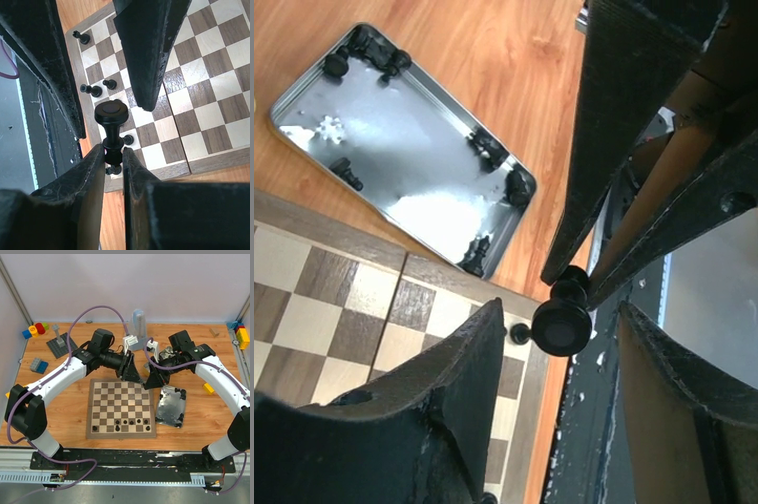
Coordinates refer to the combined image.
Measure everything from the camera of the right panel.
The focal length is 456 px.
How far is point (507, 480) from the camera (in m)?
0.341
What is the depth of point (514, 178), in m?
0.412
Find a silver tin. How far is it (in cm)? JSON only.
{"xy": [395, 157], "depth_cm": 34.8}
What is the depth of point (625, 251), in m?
0.147
